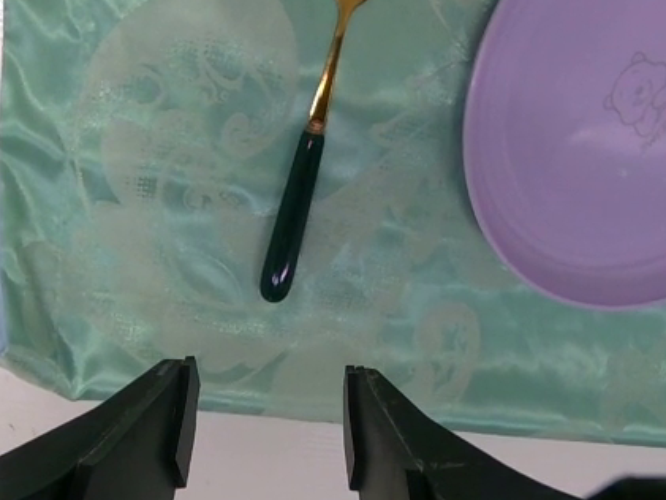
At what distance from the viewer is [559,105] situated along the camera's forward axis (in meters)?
0.298

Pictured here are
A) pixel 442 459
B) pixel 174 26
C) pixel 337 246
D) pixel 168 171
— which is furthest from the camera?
pixel 337 246

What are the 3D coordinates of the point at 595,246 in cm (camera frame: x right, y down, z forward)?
(13.5, -0.1, 33.1)

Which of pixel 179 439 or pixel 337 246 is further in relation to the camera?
pixel 337 246

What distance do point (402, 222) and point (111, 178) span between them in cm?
13.6

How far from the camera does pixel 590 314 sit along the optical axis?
1.146 feet

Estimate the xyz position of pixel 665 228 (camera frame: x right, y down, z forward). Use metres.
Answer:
(0.172, -0.010, 0.335)

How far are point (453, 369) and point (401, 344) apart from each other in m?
0.036

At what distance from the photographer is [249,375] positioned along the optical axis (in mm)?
314

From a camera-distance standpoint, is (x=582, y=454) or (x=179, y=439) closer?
(x=179, y=439)

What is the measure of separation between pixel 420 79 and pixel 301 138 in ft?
0.187

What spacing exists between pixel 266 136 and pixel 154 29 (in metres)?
0.062

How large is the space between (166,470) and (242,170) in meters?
0.176

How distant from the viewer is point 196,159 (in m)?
0.274

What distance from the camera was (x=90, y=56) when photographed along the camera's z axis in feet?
0.820

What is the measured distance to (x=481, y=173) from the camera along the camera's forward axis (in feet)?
0.988

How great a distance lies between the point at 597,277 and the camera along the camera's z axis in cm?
33.0

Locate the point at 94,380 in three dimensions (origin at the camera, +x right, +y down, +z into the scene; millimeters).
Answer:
(-118, 64, 294)

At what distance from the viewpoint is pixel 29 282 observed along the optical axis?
0.883 ft

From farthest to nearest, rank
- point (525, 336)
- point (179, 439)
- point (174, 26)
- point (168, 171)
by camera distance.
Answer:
point (525, 336), point (168, 171), point (174, 26), point (179, 439)

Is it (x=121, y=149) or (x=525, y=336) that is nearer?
(x=121, y=149)

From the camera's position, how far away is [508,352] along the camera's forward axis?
1.135 feet

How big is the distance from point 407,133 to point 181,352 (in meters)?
0.150
